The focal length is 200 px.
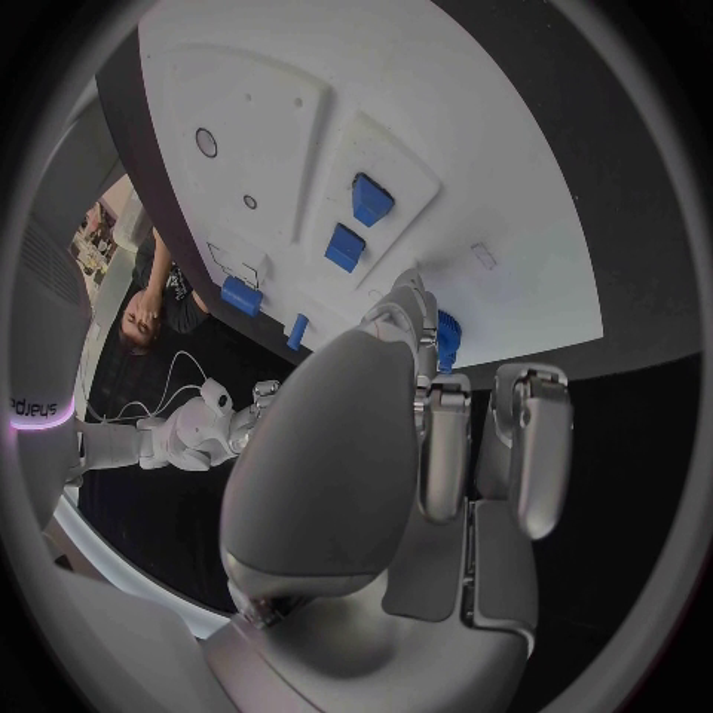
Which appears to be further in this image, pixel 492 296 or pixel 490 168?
pixel 492 296

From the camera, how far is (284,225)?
0.136 meters

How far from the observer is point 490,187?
0.073 m

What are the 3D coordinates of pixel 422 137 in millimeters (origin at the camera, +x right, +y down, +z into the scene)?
(30, -82, 69)

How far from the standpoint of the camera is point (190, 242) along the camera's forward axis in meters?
0.240

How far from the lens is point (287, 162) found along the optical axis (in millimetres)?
92

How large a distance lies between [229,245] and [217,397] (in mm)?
213

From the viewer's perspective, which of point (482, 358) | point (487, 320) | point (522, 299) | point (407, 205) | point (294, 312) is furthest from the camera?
point (294, 312)

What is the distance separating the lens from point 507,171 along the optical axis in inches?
2.48

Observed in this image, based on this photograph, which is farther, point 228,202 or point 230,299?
point 230,299

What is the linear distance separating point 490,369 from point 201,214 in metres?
0.370

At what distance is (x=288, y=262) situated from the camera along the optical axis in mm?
191

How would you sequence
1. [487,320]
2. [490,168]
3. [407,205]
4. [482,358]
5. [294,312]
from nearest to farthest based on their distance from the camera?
[490,168]
[407,205]
[487,320]
[482,358]
[294,312]

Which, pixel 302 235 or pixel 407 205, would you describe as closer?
pixel 407 205

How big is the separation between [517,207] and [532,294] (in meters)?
0.060

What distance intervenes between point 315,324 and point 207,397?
22.1 centimetres

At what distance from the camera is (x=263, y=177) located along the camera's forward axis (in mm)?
104

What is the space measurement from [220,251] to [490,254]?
0.817ft

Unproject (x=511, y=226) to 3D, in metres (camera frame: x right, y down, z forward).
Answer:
(0.085, -0.058, 0.083)

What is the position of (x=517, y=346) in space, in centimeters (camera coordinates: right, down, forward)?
(15.3, -0.7, 15.7)

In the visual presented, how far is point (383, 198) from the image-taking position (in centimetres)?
9.2

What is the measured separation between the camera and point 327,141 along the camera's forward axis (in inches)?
3.31

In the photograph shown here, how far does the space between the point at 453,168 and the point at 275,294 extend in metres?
0.251
